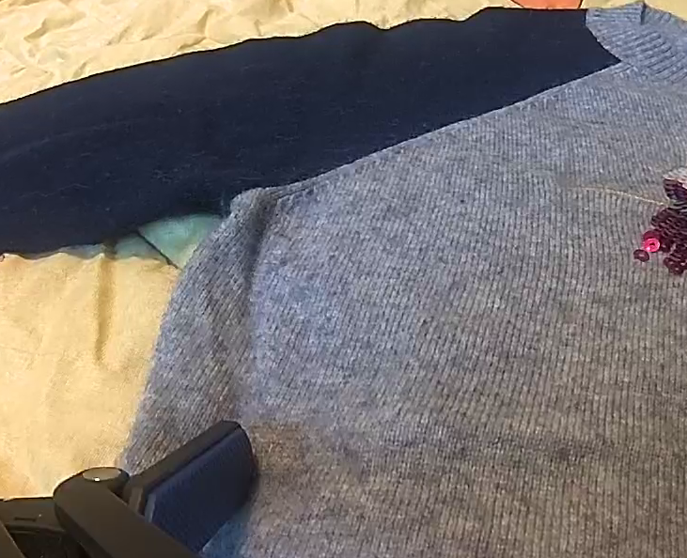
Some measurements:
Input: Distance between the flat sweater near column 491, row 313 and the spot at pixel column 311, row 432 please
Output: 5.5 cm.
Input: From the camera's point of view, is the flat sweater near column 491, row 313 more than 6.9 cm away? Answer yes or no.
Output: Yes.
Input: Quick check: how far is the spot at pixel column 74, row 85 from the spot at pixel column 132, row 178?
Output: 10.6 cm.
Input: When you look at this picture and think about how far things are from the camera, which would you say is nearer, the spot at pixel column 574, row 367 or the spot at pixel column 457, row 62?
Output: The spot at pixel column 574, row 367.
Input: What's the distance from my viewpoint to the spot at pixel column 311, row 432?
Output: 15.0 cm.
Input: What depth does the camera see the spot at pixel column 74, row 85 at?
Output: 30.7 cm.
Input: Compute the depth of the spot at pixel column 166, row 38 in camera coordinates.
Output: 33.7 cm.
